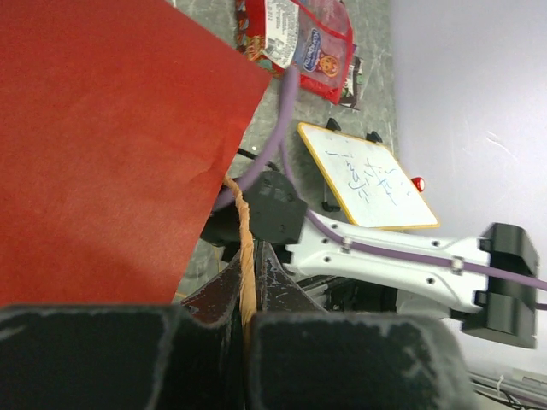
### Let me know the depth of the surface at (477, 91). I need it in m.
0.748 metres

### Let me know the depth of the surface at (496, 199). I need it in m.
0.737 metres

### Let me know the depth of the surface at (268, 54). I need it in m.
0.464 metres

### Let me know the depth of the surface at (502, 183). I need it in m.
0.726 metres

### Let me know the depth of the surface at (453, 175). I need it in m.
0.799 metres

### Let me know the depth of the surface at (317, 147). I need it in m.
0.533 metres

